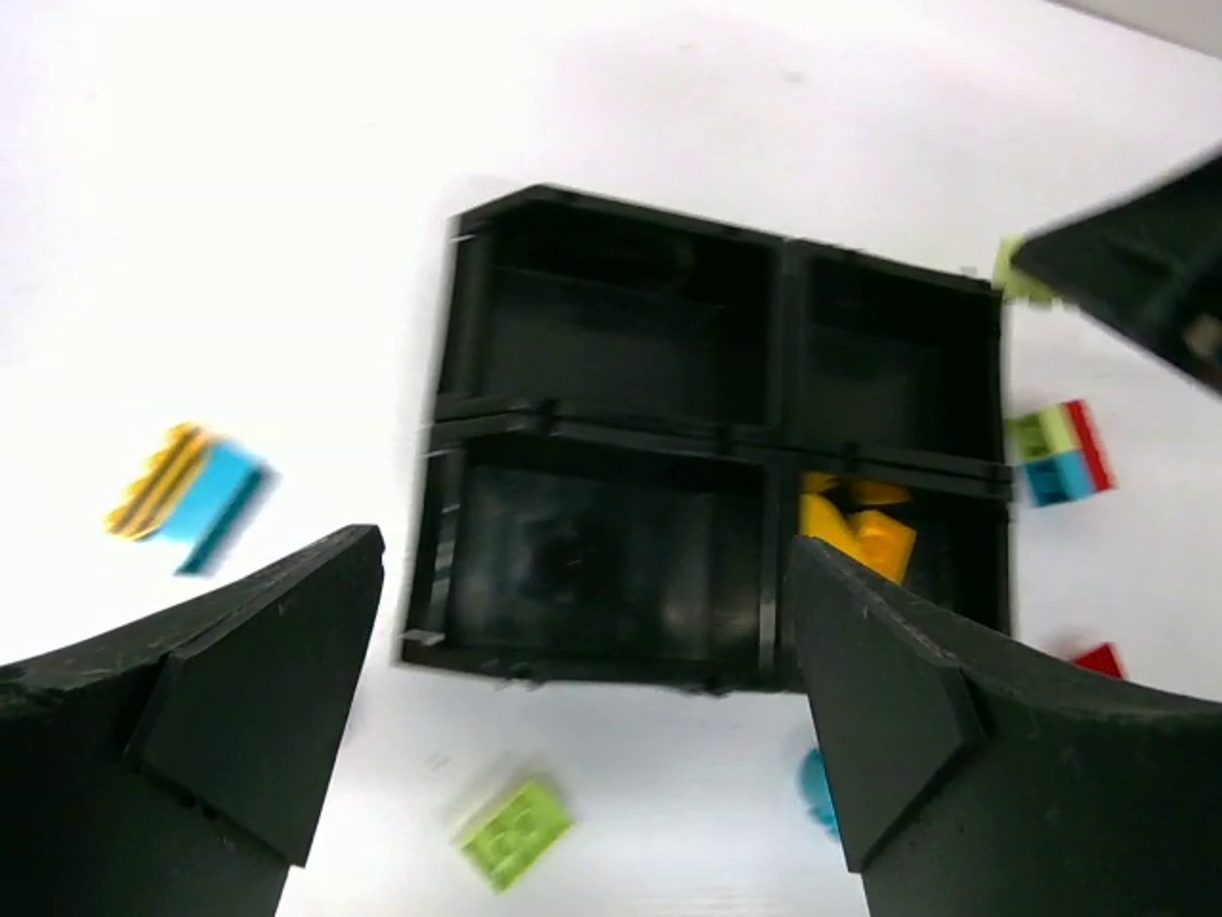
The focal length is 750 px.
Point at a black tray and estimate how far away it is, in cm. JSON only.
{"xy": [587, 553], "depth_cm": 42.5}
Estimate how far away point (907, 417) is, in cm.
49.9
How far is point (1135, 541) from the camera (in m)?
0.528
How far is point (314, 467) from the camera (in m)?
0.398
